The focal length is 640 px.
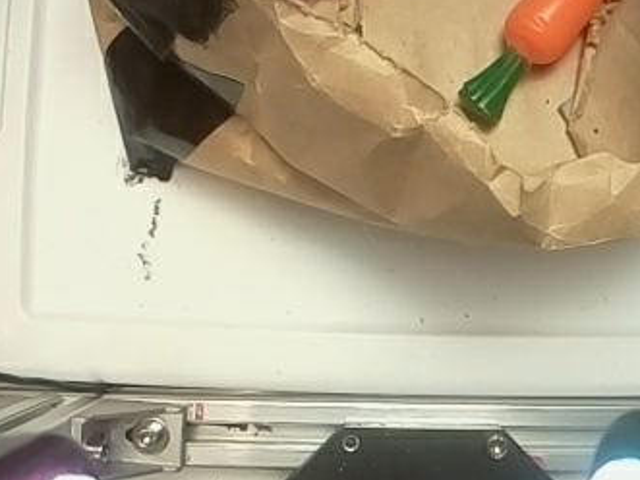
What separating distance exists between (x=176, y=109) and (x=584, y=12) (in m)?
0.175

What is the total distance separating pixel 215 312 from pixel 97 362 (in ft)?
0.185

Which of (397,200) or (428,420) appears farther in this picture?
(428,420)

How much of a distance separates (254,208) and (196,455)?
111mm

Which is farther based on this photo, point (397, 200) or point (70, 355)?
point (70, 355)

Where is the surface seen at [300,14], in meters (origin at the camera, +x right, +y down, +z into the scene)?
(-0.005, -0.059, 0.166)

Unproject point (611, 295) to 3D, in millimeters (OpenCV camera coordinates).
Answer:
(127, 24, 274)

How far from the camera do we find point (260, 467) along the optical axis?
27.6 centimetres

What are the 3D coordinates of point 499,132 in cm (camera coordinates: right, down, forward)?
(8.0, -4.8, 28.1)

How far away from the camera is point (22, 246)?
0.284 metres

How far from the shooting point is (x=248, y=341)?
0.277m

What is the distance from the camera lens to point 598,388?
271 mm

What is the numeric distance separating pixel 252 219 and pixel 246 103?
3.58 inches

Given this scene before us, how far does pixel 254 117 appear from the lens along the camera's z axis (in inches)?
7.91

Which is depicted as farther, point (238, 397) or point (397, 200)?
point (238, 397)

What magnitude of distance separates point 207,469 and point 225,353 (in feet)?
0.170

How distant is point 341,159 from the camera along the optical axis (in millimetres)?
189

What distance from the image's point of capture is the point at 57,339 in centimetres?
28.1

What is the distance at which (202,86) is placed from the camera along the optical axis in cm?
21.2

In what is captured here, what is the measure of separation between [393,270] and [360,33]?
0.106 metres

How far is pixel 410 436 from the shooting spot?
26.3cm
